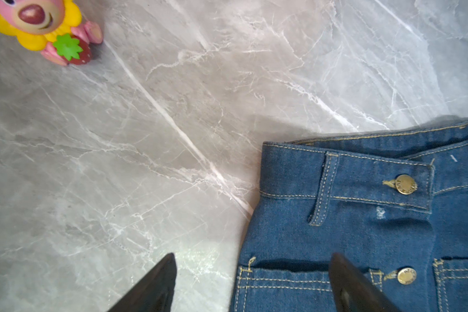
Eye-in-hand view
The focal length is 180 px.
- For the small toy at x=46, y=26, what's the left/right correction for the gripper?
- Estimate: 5.9 inches to the left.
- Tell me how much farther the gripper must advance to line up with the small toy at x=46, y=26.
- Looks like 3.9 inches.
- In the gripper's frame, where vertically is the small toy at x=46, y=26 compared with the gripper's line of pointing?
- Just 4.3 inches up.
